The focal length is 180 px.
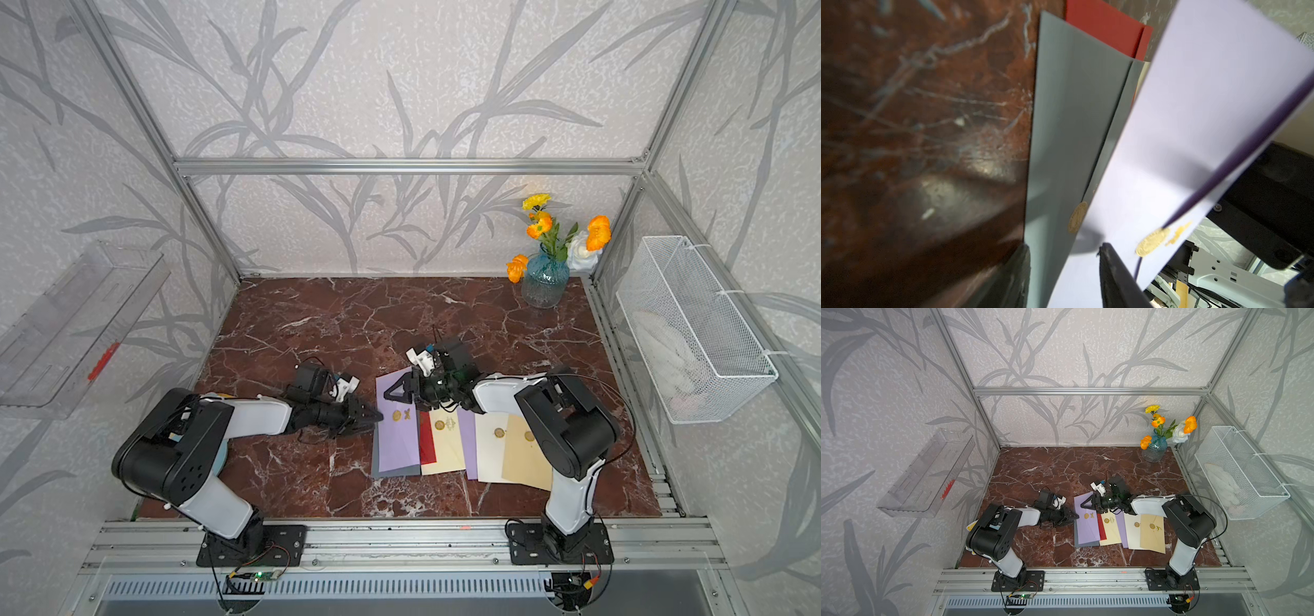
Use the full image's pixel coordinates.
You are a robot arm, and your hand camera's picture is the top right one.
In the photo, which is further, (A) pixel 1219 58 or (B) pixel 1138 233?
(B) pixel 1138 233

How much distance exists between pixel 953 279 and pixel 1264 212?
7.35 inches

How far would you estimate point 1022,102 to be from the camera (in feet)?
0.22

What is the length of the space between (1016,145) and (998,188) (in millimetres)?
17

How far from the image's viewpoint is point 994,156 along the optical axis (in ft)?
0.21

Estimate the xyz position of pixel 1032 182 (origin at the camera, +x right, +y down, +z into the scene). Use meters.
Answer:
(-0.017, 0.013, 0.084)

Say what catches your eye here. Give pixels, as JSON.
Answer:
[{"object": "matte grey envelope", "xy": [1066, 116]}]

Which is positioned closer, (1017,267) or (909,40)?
(909,40)

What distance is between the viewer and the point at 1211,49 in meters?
0.05

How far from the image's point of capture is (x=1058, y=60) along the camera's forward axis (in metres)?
0.07

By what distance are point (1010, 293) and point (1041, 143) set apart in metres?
0.06

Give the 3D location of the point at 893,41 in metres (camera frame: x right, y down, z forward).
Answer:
(-0.034, -0.021, 0.034)

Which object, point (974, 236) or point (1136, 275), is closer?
point (974, 236)

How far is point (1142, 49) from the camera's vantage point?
148 millimetres

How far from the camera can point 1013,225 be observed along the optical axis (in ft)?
0.28

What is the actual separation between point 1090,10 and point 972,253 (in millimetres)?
107

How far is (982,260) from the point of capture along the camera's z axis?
2.93 inches

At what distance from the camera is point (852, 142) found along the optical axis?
0.112 ft
